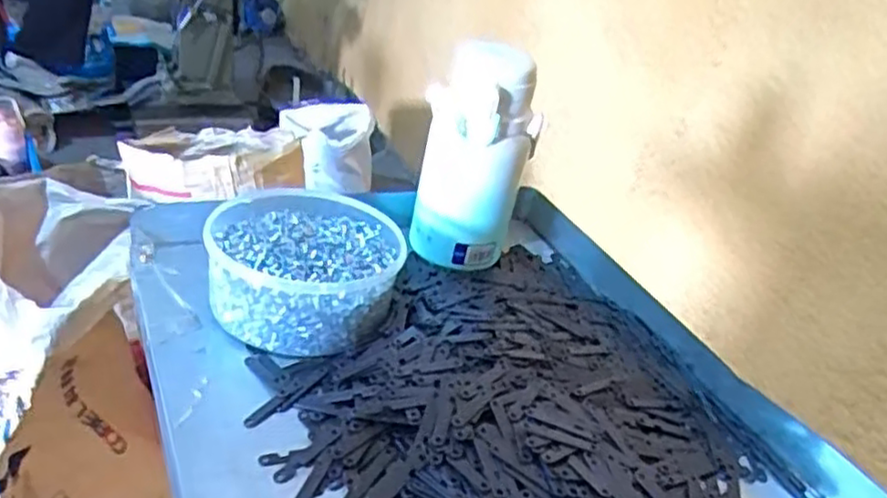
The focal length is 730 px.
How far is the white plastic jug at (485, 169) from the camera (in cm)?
66.9
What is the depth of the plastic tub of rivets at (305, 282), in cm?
59.0
